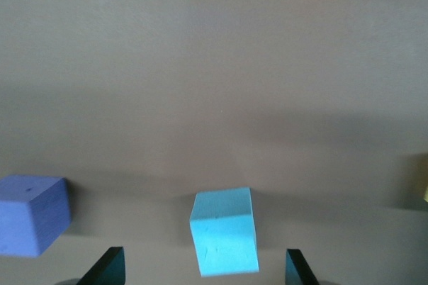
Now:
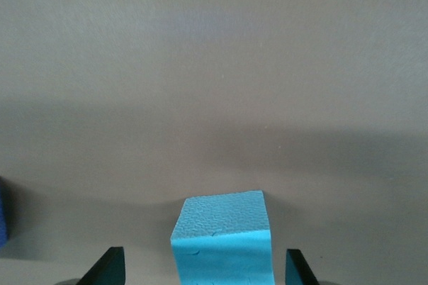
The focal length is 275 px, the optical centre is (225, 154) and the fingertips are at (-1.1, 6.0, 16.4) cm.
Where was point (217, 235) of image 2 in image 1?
[219, 218]
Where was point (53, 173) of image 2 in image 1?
[102, 175]
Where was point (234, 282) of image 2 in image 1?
[230, 247]
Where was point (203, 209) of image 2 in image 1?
[209, 201]
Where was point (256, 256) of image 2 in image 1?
[244, 231]
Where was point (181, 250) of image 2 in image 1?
[196, 228]
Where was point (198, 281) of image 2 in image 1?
[207, 247]
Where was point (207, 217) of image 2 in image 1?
[212, 206]
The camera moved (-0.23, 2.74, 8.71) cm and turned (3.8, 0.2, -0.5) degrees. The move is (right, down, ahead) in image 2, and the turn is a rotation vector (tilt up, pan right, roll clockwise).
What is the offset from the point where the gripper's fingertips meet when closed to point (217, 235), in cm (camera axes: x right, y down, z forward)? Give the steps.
In image 1: (219, 218)
Lens distortion: small
With the camera's turn undone = (219, 218) rotated by (-3.8, -0.2, 0.5) degrees = (217, 238)
Disparity in y = 238 - 235 = 3 px, too small to triangulate
Estimated depth ≈ 15.4 cm
Right of the camera = (x - centre x) * depth / focal length = (217 - 225) * 15.4 / 275 = -0.4 cm
Down from the camera = (y - centre y) * depth / focal length = (235 - 154) * 15.4 / 275 = 4.5 cm
From the fingertips = (right, down, depth) - fingertips = (-0.4, 4.5, 15.4) - (-1.1, 6.0, 16.4) = (0.7, -1.5, -1.0) cm
Between the fingers? maybe
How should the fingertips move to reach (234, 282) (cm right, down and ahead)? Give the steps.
In image 1: (230, 247)
Lens distortion: small, but there's too little parallax to triangulate reliably
Estimated depth ≈ 15.8 cm
Right of the camera = (x - centre x) * depth / focal length = (234 - 225) * 15.8 / 275 = 0.5 cm
Down from the camera = (y - centre y) * depth / focal length = (282 - 154) * 15.8 / 275 = 7.4 cm
From the fingertips = (right, down, depth) - fingertips = (0.5, 7.4, 15.8) - (-1.1, 6.0, 16.4) = (1.6, 1.4, -0.6) cm
Between the fingers? maybe
